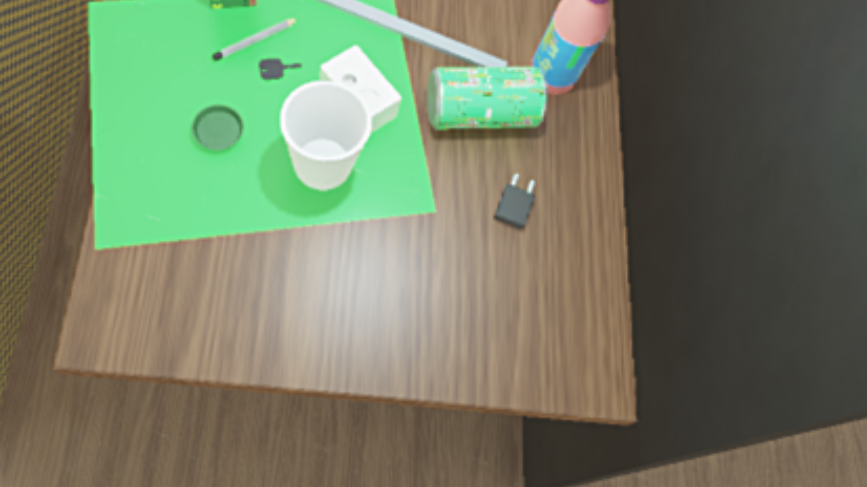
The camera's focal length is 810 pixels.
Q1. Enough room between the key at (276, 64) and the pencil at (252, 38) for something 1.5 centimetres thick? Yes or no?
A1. yes

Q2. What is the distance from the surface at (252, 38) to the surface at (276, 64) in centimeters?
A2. 4.0

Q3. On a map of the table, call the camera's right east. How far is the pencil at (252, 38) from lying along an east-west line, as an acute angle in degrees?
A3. 34

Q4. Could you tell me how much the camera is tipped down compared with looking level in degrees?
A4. 67

